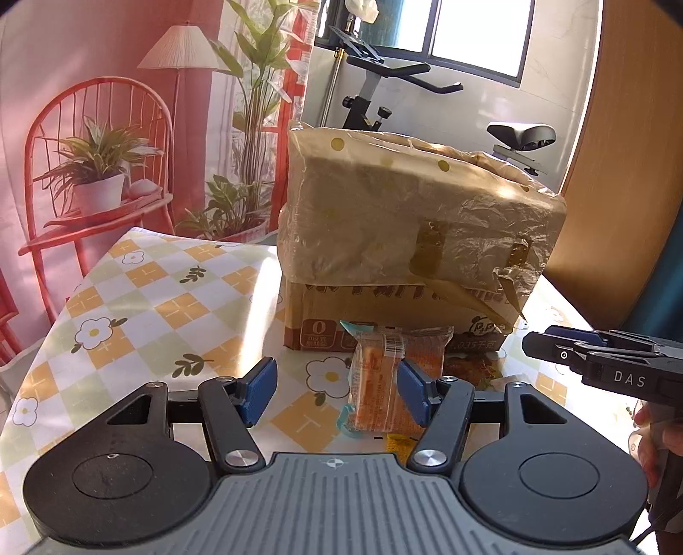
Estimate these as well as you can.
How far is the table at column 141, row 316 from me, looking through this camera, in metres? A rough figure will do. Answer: About 0.35 metres.
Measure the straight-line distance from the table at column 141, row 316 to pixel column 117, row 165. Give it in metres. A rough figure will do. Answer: About 0.49 metres.
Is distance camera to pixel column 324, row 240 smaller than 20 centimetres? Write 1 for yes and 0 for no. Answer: 0
